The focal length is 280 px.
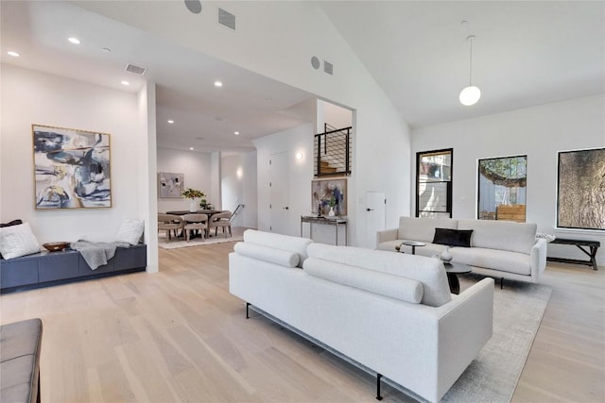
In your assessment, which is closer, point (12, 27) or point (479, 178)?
point (12, 27)

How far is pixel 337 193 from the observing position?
6199mm

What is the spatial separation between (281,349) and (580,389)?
80.9 inches

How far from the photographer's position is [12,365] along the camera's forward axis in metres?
1.21

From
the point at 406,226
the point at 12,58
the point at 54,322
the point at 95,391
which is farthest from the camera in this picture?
the point at 406,226

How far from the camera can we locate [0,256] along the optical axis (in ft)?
11.7

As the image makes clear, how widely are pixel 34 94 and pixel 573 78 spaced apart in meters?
8.62

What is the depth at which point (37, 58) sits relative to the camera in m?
3.59

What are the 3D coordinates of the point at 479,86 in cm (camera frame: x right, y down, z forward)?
(348, -227, 548)

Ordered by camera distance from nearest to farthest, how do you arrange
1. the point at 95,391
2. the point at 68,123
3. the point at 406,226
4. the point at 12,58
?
the point at 95,391, the point at 12,58, the point at 68,123, the point at 406,226

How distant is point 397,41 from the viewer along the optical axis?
506cm

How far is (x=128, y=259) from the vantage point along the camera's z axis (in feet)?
14.2

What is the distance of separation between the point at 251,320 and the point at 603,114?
694cm

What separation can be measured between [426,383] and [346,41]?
226 inches

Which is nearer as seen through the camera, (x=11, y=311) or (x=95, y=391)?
(x=95, y=391)

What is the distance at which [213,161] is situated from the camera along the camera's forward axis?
1082 centimetres

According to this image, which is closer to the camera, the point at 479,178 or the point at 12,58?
the point at 12,58

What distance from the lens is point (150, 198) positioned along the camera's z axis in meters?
4.39

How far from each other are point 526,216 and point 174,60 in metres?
7.02

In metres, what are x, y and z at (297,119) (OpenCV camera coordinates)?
(-0.12, -1.98, 6.70)

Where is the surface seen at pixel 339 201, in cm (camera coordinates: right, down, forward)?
(82, 0, 615)

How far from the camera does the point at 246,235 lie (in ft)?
9.89

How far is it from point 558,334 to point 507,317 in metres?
0.40
